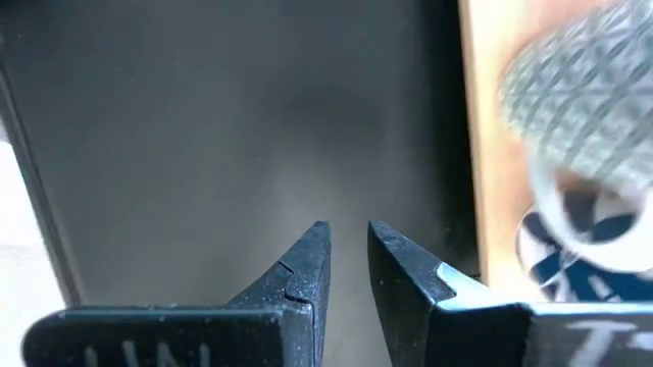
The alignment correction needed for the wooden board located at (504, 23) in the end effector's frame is 8.7 centimeters right and 7.5 centimeters up.
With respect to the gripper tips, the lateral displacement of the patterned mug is 8.3 centimeters right.
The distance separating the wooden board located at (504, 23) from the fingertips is 15.3 centimeters.
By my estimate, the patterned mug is 12.3 centimeters from the camera.
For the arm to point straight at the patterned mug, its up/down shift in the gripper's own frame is 4.7 centimeters up.
